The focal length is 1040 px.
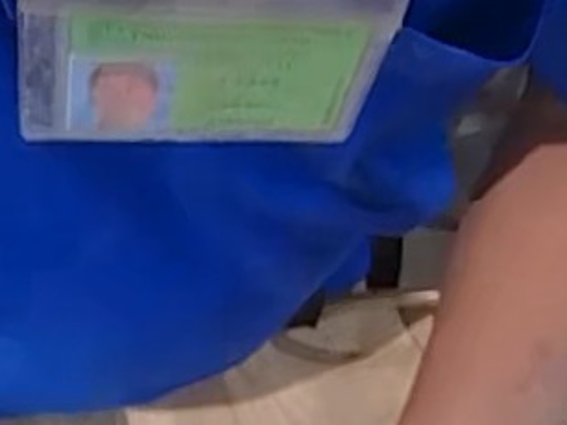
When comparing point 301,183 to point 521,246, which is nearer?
point 301,183

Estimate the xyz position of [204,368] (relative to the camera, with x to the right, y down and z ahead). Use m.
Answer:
(-0.041, 0.080, 0.534)

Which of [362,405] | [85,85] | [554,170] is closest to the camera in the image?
[85,85]

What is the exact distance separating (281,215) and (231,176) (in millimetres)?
52

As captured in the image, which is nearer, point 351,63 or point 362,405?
point 351,63

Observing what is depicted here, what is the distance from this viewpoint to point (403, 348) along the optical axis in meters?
0.664

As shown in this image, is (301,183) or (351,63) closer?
(351,63)

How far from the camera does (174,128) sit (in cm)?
31.5

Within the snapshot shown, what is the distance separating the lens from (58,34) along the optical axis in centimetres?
27.0

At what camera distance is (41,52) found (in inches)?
10.84

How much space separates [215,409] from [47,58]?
0.383 m

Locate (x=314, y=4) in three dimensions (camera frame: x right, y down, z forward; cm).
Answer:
(0.8, -5.5, 27.5)

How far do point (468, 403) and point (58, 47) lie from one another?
0.806 feet

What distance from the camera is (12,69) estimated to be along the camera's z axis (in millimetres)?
280

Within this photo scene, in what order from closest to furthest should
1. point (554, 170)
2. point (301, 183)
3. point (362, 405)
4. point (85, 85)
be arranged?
point (85, 85) → point (301, 183) → point (554, 170) → point (362, 405)

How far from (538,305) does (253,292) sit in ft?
0.401

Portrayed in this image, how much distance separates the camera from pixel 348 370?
64.5 cm

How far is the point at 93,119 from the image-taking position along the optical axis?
30.5cm

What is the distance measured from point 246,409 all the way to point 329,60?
37.1 centimetres

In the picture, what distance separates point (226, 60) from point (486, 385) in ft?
0.685

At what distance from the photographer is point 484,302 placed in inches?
17.19

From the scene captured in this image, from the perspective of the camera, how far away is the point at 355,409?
0.634m

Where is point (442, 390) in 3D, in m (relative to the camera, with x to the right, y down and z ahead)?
(0.066, 0.074, 0.447)
